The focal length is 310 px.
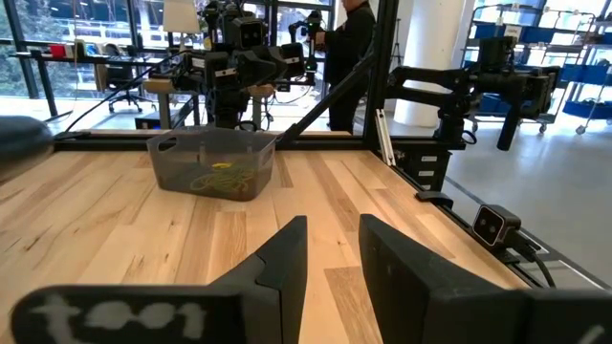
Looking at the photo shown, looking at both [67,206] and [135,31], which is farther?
[135,31]

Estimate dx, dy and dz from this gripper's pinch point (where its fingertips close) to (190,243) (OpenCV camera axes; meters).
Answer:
(-0.159, 0.067, 0.284)

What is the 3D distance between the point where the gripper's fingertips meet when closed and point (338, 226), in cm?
34.3

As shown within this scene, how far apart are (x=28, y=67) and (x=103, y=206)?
4474 mm

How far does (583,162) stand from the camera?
3.34 metres

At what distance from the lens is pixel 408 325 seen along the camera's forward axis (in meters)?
0.07

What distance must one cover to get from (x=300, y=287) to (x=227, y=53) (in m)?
0.52

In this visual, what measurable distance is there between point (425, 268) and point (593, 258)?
2405 mm

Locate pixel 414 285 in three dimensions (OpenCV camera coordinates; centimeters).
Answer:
(2.3, 2.3, 6.6)

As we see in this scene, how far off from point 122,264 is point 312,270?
0.703ft

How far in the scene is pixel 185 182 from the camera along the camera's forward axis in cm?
50.3

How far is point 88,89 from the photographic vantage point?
11.851 ft

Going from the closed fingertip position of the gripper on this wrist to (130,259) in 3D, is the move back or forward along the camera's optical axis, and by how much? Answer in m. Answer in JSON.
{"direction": "forward", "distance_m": 0.245}

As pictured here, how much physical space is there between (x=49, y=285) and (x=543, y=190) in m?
3.24

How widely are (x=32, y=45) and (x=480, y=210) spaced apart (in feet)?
15.53

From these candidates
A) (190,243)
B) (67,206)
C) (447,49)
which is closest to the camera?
(190,243)

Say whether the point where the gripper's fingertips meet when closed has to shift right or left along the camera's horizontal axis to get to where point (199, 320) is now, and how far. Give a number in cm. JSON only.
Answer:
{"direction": "left", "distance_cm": 2.3}

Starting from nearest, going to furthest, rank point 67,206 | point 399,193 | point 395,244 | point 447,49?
point 395,244 < point 67,206 < point 399,193 < point 447,49

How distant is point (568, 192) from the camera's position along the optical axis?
2605 mm

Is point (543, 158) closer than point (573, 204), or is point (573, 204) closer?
point (573, 204)

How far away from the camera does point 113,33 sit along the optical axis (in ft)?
11.44

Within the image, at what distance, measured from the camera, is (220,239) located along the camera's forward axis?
1.324 ft

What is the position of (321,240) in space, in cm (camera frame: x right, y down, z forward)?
(1.8, 8.6, 41.3)

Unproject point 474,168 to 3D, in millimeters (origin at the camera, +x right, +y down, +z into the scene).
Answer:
(1629, -68, 3011)

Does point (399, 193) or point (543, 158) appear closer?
point (399, 193)

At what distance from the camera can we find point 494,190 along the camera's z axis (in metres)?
2.56

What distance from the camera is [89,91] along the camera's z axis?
362.2cm
